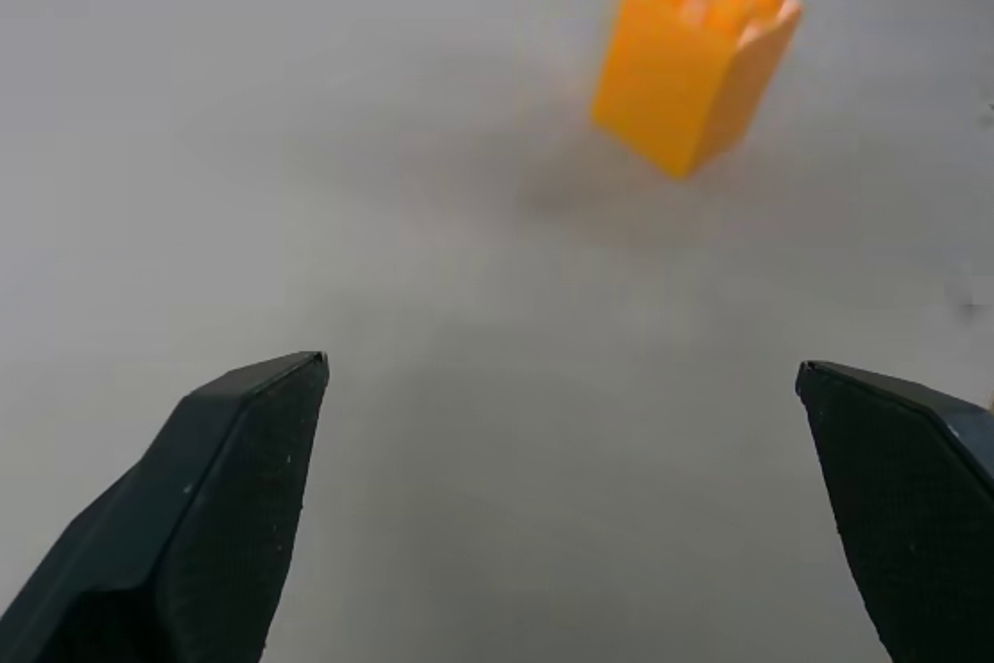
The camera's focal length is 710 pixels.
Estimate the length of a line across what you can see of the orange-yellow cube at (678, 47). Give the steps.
Physical span ≈ 4.1 cm
Opposite edges: (618, 17), (763, 90)
Span in pixels = √((763 - 618)² + (90 - 17)²) = 162 px
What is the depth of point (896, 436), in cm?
7.5
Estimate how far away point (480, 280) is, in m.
0.149
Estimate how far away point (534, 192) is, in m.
0.169
